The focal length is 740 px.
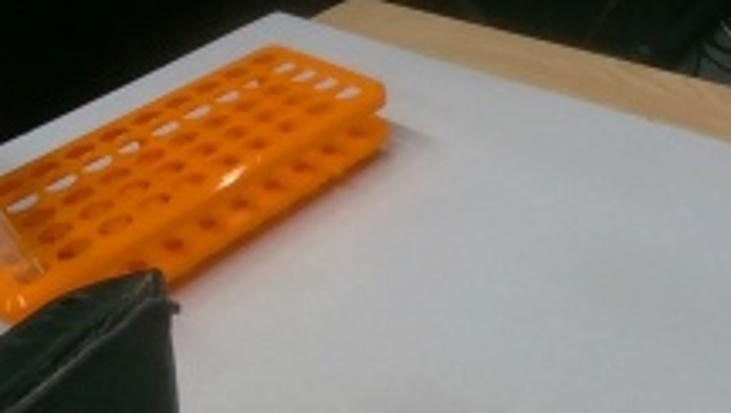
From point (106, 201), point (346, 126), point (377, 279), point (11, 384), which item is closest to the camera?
point (11, 384)

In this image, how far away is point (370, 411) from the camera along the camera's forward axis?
317 mm

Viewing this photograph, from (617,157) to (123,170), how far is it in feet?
0.941

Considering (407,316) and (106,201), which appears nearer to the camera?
(407,316)

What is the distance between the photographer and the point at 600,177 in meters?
0.418

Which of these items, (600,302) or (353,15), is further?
(353,15)

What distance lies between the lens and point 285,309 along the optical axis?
0.382m

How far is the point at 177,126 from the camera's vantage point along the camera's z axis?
47.0 cm

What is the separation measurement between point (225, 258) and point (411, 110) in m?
0.177

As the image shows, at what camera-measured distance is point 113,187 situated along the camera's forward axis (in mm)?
420

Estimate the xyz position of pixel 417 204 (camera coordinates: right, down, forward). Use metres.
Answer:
(0.032, -0.001, 0.431)

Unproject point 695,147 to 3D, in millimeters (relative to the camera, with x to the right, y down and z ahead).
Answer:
(198, -36, 423)

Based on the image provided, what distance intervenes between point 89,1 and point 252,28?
63.9 cm

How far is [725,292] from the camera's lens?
32.6 cm

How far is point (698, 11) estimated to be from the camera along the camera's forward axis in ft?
5.745

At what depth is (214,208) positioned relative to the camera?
405 millimetres

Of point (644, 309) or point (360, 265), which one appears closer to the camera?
point (644, 309)

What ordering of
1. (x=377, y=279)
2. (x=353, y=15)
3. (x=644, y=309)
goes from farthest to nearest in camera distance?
1. (x=353, y=15)
2. (x=377, y=279)
3. (x=644, y=309)

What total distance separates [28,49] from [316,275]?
3.106 ft

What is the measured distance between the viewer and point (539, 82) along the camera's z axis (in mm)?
560

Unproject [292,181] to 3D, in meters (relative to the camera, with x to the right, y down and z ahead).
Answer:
(-0.041, -0.014, 0.441)

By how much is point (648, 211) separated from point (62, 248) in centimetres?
30.2

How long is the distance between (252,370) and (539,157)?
0.707 feet
